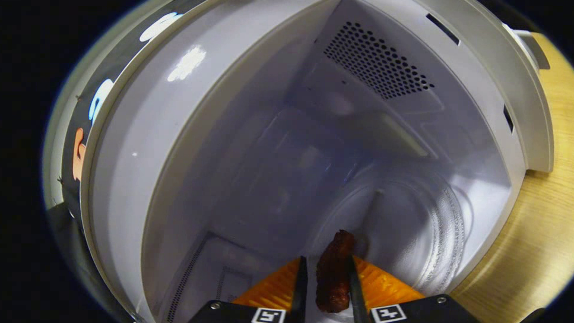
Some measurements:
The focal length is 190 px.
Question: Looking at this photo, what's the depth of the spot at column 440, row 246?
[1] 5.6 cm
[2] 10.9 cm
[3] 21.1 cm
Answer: [2]

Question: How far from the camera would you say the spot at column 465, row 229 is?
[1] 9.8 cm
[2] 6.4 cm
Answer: [1]

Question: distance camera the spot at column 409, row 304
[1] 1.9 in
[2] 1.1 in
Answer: [1]

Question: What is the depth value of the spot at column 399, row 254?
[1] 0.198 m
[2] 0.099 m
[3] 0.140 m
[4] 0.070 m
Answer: [3]

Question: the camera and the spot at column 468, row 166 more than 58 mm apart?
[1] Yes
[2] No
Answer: [1]

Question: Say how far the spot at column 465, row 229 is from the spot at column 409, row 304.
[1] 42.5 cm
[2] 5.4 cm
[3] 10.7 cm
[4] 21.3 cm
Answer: [3]

